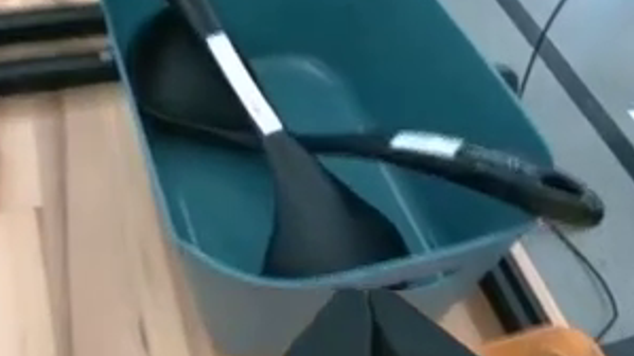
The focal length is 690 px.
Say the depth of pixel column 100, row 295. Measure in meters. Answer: 0.388 m.
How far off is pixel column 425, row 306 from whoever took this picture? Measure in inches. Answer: 13.7 in.
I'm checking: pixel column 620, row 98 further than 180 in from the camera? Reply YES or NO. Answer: NO.
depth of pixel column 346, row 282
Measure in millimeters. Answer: 275 mm.
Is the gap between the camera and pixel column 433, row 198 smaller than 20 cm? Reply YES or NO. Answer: NO.
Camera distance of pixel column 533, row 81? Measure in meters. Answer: 1.917 m.
